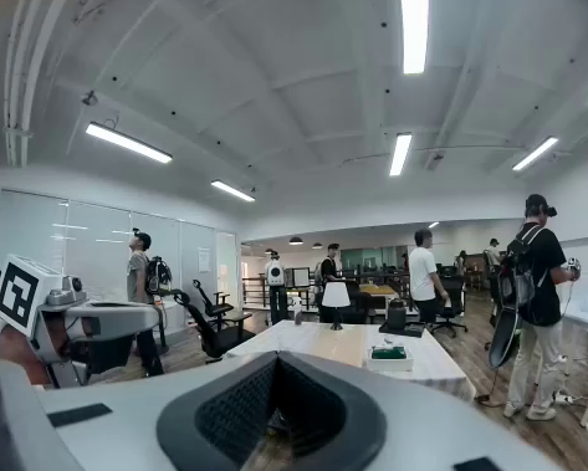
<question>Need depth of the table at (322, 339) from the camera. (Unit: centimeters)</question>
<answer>114.3cm</answer>
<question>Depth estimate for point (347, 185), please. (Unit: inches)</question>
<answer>185.9in</answer>
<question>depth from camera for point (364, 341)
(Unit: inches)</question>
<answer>42.1in</answer>
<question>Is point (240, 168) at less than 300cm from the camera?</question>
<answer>no</answer>
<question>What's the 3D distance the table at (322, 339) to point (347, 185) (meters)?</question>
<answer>4.244m</answer>
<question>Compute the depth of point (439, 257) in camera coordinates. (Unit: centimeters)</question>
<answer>510.9cm</answer>
